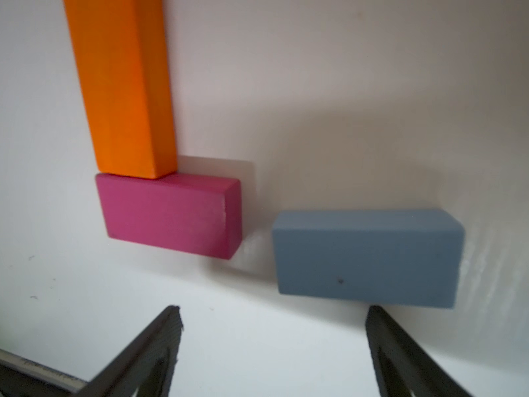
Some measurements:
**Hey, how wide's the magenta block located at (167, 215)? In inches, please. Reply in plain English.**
A grasp on the magenta block located at (167, 215) requires a jaw opening of about 1.2 inches.

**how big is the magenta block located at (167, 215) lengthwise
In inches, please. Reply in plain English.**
A ruler laid along the magenta block located at (167, 215) would read about 2.5 inches.

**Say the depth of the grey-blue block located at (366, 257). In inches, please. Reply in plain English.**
The estimated depth of the grey-blue block located at (366, 257) from the camera is 3.0 inches.

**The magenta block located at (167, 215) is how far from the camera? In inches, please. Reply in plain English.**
In camera coordinates, the magenta block located at (167, 215) has a depth of 3.6 inches.

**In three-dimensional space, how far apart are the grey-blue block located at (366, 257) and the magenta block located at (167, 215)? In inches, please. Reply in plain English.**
The magenta block located at (167, 215) lies at a distance from the grey-blue block located at (366, 257) of about 3.1 inches.

